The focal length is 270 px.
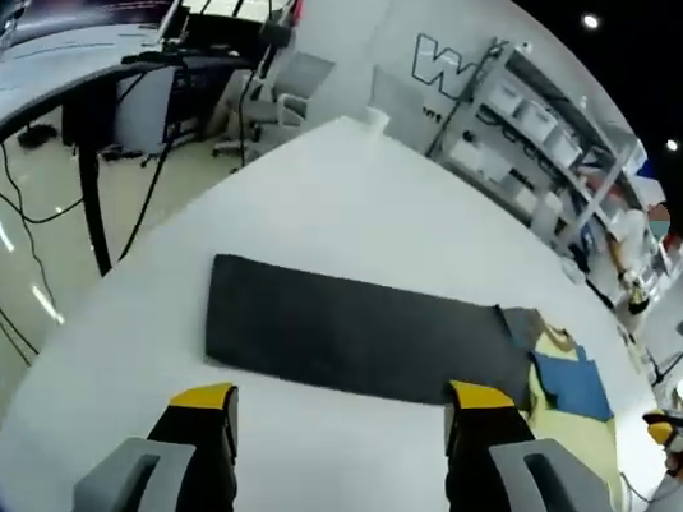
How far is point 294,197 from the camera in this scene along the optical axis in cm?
31.0

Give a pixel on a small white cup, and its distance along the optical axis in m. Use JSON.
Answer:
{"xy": [375, 118], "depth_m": 0.724}

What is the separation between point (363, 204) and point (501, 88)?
78.89 inches

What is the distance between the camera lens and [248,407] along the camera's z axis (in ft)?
0.41

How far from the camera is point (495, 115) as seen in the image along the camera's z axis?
2.01 metres

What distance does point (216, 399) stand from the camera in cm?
8.4

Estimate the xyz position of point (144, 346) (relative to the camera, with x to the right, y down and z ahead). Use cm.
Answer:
(-11.6, 5.2, 12.1)

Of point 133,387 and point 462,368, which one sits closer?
point 133,387

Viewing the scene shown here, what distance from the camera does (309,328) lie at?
0.18 metres

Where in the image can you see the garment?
[576,406]

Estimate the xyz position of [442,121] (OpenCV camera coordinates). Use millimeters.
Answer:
(941, -1272, 2210)

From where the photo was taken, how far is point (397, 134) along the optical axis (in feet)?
3.52

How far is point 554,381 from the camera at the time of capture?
0.802ft

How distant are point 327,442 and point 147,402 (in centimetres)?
10.3

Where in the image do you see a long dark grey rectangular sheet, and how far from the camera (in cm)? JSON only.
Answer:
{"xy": [354, 336], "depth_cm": 19.4}

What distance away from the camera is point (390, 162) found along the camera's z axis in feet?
2.00

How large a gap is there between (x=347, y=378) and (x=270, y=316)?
0.221 feet

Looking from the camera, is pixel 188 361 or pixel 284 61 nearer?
pixel 188 361

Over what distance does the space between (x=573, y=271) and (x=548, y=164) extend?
2.08 m

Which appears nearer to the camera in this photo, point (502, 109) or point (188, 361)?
point (188, 361)
